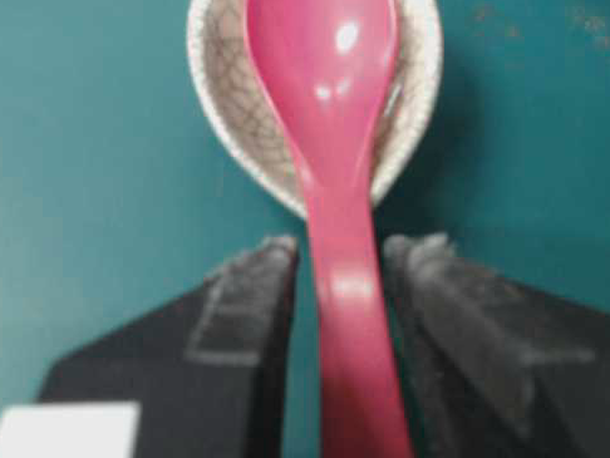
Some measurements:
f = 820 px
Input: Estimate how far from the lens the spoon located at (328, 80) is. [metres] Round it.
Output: 0.20 metres
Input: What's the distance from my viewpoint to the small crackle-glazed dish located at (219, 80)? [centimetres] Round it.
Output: 20 centimetres
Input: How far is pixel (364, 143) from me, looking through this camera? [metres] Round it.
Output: 0.19 metres
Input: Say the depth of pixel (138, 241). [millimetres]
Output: 202 millimetres
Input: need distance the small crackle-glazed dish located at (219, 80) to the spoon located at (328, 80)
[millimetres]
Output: 27 millimetres
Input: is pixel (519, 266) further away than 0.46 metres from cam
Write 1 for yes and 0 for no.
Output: 0
